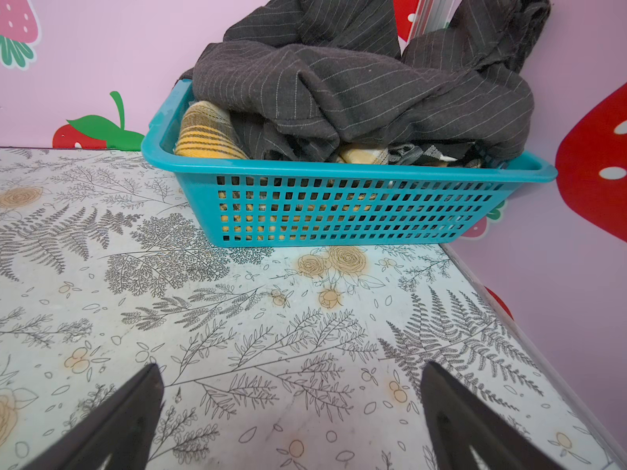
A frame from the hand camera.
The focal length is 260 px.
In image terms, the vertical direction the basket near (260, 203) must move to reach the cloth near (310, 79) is up.
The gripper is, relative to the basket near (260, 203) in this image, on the right.
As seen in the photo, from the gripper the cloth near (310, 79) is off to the right.
